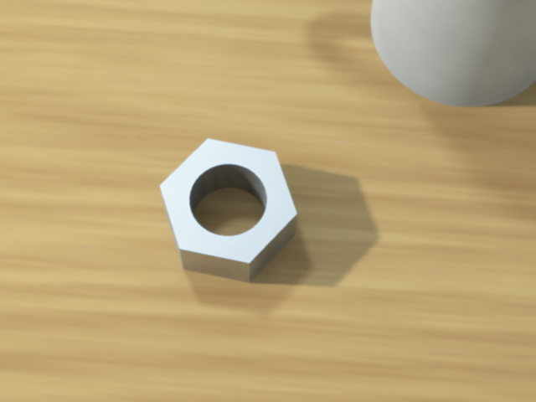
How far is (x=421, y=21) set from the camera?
38.3cm

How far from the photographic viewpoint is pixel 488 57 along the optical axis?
389mm

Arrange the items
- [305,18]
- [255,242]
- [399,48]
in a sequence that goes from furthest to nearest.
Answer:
[305,18]
[399,48]
[255,242]

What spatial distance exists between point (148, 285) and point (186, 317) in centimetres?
1.7

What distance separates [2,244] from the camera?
0.402 m

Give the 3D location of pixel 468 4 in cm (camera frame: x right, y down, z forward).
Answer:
(5.9, -5.8, 36.2)

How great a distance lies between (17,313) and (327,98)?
127mm

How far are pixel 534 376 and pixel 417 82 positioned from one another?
0.348 ft

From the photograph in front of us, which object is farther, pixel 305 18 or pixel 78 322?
pixel 305 18

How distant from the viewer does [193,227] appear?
0.383 metres

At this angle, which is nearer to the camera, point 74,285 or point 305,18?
point 74,285

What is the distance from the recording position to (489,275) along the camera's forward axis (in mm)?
399

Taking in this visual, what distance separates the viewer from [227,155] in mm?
392

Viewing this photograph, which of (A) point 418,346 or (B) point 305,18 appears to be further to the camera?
(B) point 305,18

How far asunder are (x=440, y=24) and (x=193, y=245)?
0.103 meters

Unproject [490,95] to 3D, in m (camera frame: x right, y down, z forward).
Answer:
(0.075, -0.036, 0.415)

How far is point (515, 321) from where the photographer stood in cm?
39.4

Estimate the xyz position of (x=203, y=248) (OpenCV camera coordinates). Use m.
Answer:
(-0.020, 0.015, 0.380)

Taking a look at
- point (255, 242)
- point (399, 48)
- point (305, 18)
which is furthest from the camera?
point (305, 18)

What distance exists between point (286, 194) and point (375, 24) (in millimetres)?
75

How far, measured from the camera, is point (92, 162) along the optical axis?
41.3cm

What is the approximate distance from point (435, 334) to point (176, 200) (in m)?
0.093

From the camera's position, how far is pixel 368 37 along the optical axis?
432mm
